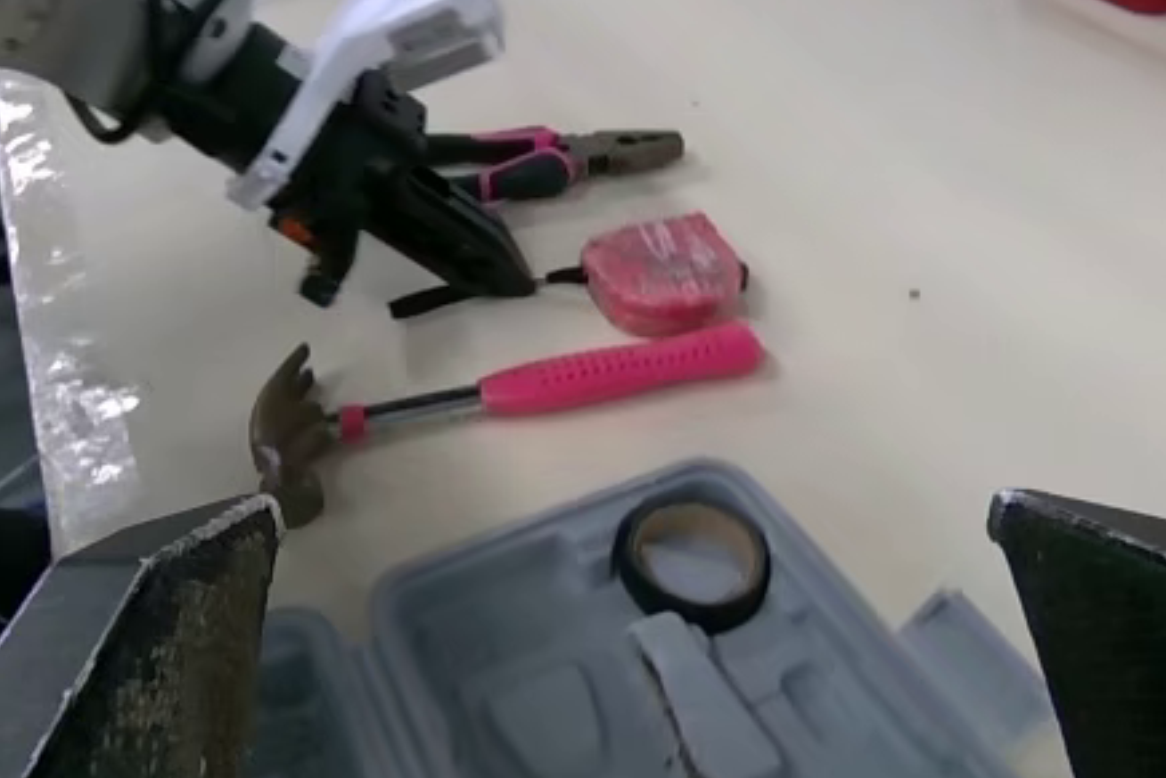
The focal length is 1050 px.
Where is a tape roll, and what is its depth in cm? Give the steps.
Position in the image: (691, 520)
Edges: (615, 536), (768, 584)
Span in the image = √((768 - 615)² + (584 - 536)²) = 160 px
Physical span ≈ 4.5 cm
Distance = focal length × physical span / span in the image = 1050 × 4.5 / 160 = 29.5 cm
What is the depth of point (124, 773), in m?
0.067
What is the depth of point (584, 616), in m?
0.290
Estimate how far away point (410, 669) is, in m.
0.275
